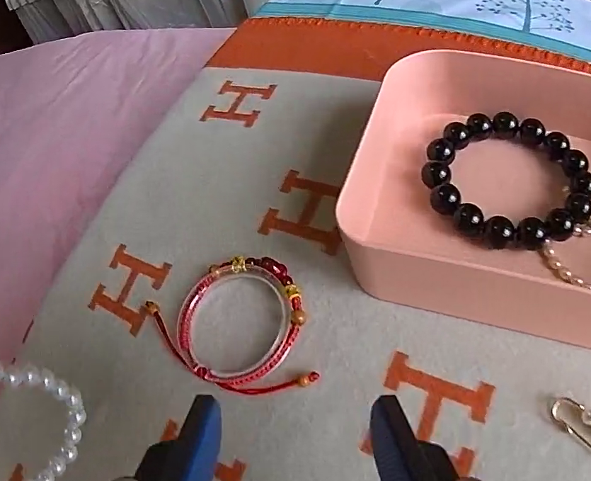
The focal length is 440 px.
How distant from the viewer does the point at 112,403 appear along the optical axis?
0.645ft

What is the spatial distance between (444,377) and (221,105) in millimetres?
232

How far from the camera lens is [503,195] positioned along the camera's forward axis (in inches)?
7.84

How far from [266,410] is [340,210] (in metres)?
0.090

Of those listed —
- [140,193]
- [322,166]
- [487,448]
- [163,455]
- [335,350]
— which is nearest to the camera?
[163,455]

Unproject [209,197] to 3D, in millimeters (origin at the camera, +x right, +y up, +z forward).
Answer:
(-50, 25, 251)

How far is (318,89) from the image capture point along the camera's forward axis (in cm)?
27.9

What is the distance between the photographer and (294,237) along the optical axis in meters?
0.220

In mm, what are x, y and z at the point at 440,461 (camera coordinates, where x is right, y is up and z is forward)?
(33, -48, 83)

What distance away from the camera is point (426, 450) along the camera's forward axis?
0.088 metres

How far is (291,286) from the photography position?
0.195 metres

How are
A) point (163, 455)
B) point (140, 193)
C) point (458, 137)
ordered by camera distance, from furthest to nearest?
point (140, 193)
point (458, 137)
point (163, 455)

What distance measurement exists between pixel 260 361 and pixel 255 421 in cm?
2.6

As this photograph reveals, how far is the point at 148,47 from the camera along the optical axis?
659 mm

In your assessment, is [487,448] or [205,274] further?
[205,274]

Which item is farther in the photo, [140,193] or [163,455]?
[140,193]

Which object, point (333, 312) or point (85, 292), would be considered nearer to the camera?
point (333, 312)

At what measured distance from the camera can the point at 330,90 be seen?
27.6 centimetres

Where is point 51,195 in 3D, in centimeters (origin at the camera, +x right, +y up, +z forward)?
(-33.1, 6.9, 52.3)

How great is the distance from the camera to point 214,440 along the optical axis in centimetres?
10.2

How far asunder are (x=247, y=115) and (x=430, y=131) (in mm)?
122

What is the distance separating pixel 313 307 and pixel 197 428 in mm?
107

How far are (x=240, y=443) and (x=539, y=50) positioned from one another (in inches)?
12.29
